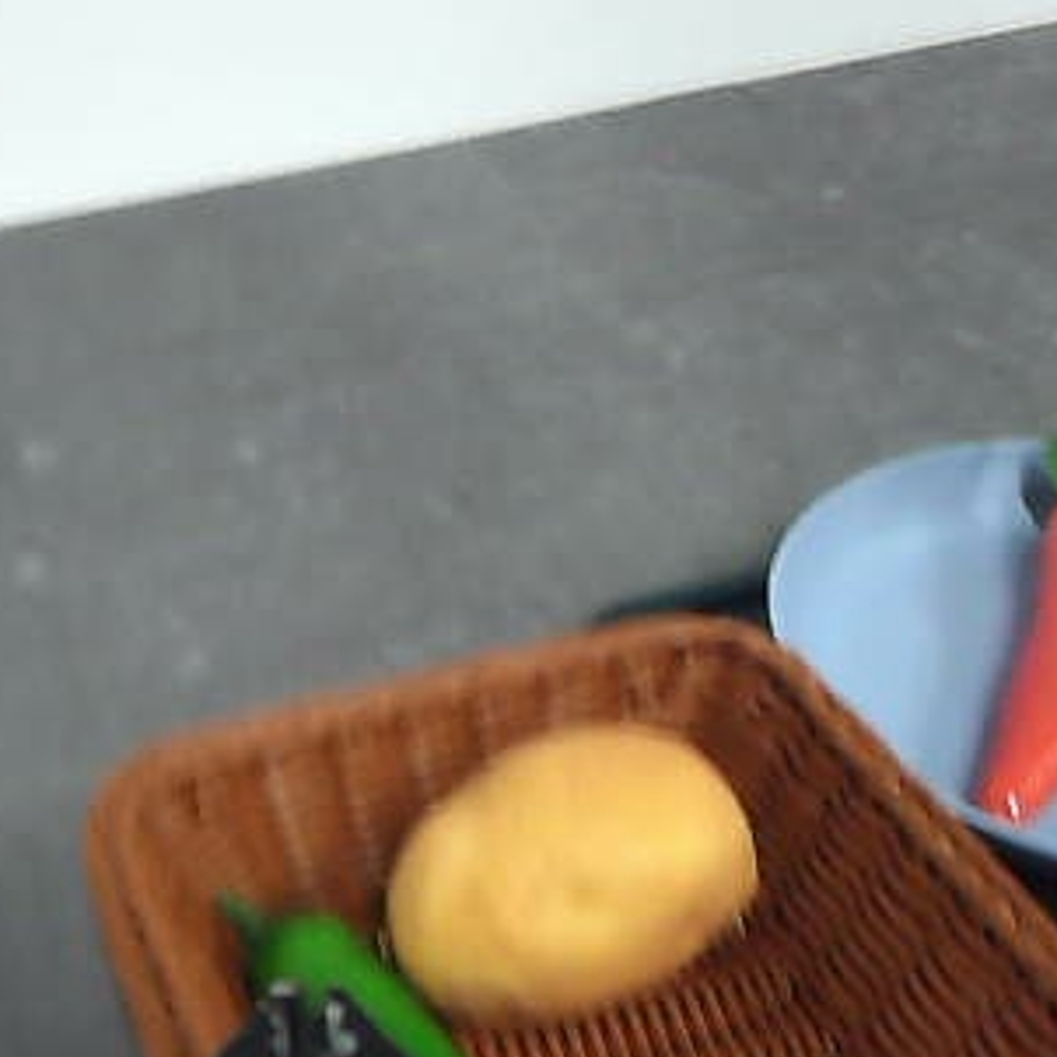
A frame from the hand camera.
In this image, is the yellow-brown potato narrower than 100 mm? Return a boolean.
True
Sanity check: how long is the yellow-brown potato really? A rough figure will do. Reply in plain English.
Physically, the yellow-brown potato is about 89 mm in length.
